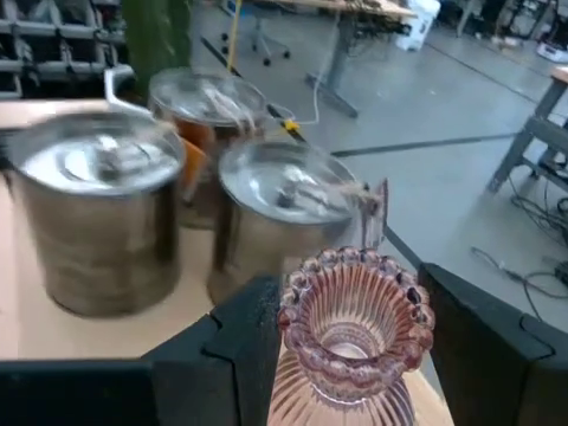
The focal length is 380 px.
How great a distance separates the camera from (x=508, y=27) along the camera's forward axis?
18.234ft

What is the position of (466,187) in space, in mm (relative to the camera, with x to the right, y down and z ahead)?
(1248, -174, 2522)

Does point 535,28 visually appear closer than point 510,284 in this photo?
No

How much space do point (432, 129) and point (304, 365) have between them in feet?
11.192

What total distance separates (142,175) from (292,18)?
5479mm

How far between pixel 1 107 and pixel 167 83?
0.508m

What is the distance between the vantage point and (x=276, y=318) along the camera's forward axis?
8.8cm

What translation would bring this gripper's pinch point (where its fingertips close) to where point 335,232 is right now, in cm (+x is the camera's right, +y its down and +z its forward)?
(0.7, -1.0, 8.4)

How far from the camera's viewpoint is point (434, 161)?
2735 mm

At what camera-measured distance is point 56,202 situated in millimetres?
173

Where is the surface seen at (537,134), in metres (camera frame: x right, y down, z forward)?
(1.559, -0.484, 2.229)

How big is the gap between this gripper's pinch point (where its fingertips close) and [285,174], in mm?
107

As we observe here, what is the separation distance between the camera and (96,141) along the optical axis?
0.199m

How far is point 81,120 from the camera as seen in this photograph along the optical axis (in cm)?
20.9

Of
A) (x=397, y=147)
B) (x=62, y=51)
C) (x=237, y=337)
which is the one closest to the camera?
(x=237, y=337)

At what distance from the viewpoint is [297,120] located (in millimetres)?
2843

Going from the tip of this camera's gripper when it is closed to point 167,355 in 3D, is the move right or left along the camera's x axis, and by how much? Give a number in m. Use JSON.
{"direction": "left", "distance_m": 0.037}

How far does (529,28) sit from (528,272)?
17.172 feet

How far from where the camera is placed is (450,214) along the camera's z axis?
222.7 cm

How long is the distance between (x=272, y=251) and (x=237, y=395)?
12.8cm

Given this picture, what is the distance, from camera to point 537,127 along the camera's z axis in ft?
7.287

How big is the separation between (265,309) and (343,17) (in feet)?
10.116

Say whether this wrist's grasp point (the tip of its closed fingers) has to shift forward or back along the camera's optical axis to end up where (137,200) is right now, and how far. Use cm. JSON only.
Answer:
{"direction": "forward", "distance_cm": 7.2}

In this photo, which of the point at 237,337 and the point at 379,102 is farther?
the point at 379,102

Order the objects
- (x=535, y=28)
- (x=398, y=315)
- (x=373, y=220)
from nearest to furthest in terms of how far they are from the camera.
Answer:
(x=398, y=315) < (x=373, y=220) < (x=535, y=28)

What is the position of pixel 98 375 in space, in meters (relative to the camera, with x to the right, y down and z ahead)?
(-0.017, 0.015, 0.036)

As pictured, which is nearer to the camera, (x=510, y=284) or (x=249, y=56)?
(x=510, y=284)
